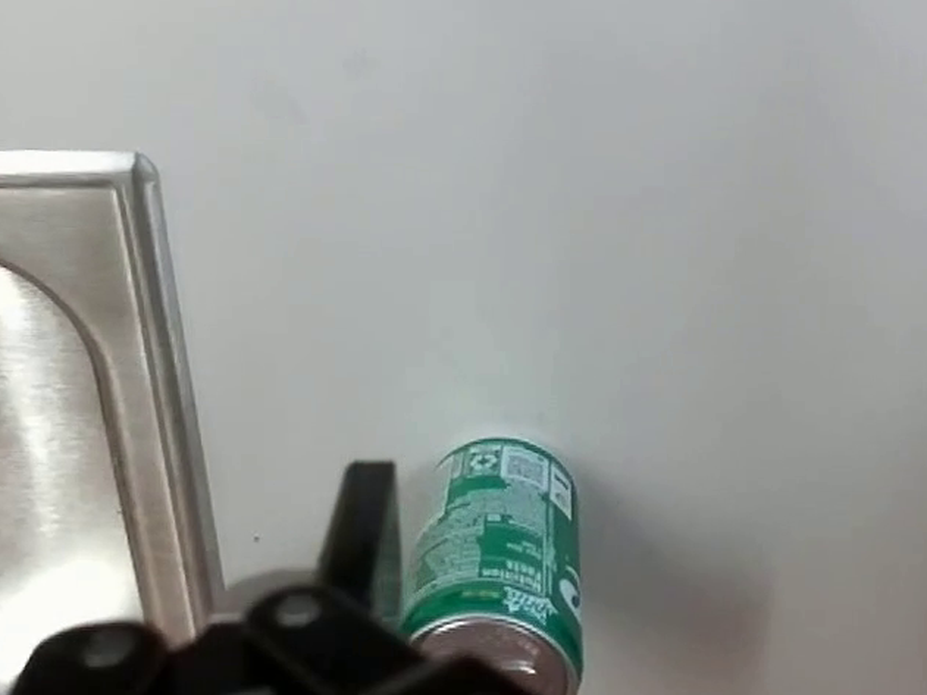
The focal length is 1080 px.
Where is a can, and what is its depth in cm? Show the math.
Pixel: (497, 539)
Opposite edges: (419, 536), (581, 586)
Apparent size = √((581 − 419)² + (586 − 536)²) = 170 px
Real size ≈ 5.4 cm
Depth = focal length × real size / apparent size = 1080 × 5.4 / 170 = 34.3 cm
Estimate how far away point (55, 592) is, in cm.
55.4
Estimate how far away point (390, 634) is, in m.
0.113
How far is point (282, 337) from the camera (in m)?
0.380
